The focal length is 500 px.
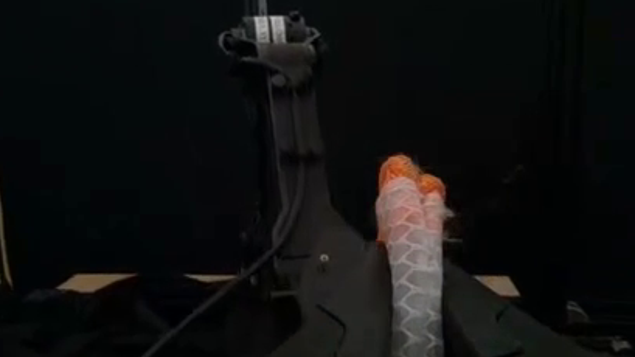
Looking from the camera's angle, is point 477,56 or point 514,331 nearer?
point 514,331

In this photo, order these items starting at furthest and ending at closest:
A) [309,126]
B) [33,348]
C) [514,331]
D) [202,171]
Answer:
[202,171] → [33,348] → [309,126] → [514,331]

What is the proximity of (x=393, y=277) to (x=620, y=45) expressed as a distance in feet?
2.264

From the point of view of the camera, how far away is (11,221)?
5.066 feet

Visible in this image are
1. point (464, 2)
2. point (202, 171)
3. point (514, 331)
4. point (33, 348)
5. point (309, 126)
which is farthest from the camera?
point (202, 171)

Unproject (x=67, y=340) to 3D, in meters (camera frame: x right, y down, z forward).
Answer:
(-0.272, 0.177, 0.560)

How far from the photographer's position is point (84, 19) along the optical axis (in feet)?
4.507

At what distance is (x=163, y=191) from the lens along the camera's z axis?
1424 mm

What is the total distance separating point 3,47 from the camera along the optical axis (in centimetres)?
143.4

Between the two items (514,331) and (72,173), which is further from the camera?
(72,173)

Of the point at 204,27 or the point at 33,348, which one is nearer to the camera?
the point at 33,348

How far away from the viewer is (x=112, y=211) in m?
1.470

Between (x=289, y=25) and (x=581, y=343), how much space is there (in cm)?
52.7

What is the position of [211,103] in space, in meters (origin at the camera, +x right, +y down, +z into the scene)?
(-0.278, -0.200, 1.349)

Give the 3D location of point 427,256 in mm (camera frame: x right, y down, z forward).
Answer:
(19, 14, 87)

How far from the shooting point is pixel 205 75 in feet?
4.390

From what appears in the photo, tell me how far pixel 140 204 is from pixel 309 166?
3.795 feet

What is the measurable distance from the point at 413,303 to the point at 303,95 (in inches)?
14.21

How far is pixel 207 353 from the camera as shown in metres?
0.509

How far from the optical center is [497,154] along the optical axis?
114.1 centimetres

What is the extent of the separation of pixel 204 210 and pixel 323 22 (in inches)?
23.71

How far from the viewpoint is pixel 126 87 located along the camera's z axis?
1.388 m

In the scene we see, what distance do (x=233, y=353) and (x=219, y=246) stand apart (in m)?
0.933
